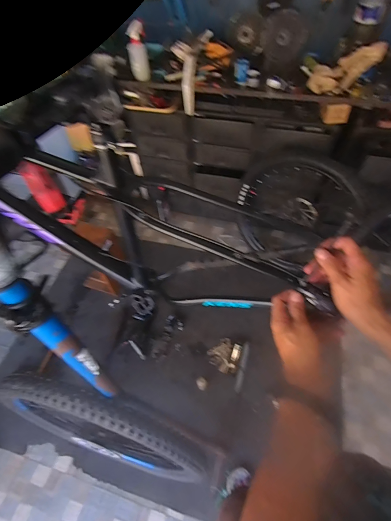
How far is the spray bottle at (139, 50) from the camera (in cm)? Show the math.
Edges: (132, 20), (142, 82)
Physical size ≈ 29.2 cm
Apparent size = √((142 - 132)² + (82 - 20)²) = 63 px
Focal length ≈ 290 px
Depth = focal length × physical size / apparent size = 290 × 29.2 / 63 = 134.4 cm
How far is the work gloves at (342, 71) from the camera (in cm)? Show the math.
Edges: (306, 84), (387, 52)
Physical size ≈ 37.2 cm
Apparent size = √((387 - 306)² + (84 - 52)²) = 87 px
Depth = focal length × physical size / apparent size = 290 × 37.2 / 87 = 124.0 cm
